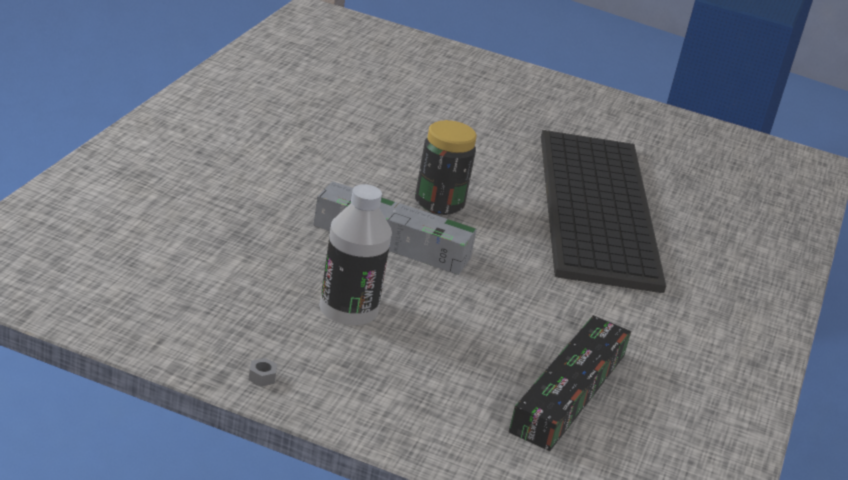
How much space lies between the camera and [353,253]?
1427 mm

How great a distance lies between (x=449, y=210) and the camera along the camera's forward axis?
1.693 metres

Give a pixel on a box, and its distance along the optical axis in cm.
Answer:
[408, 230], 158.7 cm

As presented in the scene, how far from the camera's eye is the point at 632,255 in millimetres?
1656

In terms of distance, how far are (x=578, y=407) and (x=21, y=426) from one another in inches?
56.75

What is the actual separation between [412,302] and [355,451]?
26.6cm

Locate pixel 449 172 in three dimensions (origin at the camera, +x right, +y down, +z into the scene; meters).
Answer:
(0.030, -0.080, 1.664)

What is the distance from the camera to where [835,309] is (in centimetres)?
331.5

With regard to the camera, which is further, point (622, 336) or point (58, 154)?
point (58, 154)

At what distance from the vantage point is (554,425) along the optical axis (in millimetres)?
1329

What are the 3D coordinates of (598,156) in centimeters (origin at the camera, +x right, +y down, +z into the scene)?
(23.3, -11.2, 186.5)

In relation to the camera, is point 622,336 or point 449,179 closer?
point 622,336

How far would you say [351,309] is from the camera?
57.58 inches

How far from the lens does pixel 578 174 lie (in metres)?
1.812

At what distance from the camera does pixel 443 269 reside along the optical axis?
62.75 inches

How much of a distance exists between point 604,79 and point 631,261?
2686 mm

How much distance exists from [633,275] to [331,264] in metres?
0.382

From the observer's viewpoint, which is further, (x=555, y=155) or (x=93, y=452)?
(x=93, y=452)
